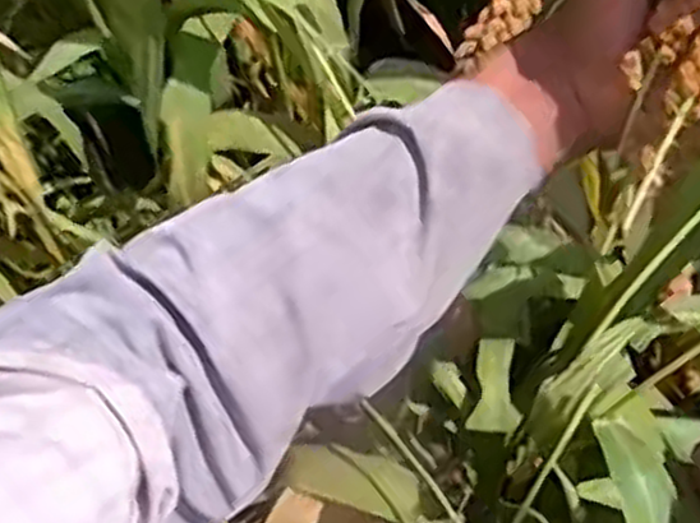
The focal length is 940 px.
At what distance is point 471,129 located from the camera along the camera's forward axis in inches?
15.46

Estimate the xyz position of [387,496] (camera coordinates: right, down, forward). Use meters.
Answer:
(0.020, 0.121, 0.488)

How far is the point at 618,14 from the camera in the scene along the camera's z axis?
364mm

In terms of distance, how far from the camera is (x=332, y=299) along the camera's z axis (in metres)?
0.386

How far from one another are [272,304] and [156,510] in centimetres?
8.6

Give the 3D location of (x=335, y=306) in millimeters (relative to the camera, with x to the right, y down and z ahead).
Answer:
(-5, 18, 386)

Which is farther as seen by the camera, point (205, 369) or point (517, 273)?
point (517, 273)

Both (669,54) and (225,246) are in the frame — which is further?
(225,246)

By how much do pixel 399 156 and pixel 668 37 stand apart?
119mm

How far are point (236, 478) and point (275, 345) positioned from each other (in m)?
0.057

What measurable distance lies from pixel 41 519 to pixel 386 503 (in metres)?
0.217

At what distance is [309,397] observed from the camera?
385mm

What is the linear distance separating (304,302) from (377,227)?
0.042 m

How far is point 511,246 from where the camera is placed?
1.912 ft

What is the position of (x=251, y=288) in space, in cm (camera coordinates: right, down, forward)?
(-3.7, 1.1, 37.9)

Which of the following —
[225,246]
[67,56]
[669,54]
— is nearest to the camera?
[669,54]

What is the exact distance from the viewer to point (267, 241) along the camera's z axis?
0.385 m

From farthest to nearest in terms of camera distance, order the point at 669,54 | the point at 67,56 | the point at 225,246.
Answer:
1. the point at 67,56
2. the point at 225,246
3. the point at 669,54

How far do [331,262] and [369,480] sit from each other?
15.9 cm

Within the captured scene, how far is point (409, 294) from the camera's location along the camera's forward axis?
0.396 metres

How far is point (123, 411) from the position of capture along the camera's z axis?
342 millimetres

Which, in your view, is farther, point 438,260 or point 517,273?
point 517,273

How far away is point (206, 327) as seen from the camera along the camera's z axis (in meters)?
0.376
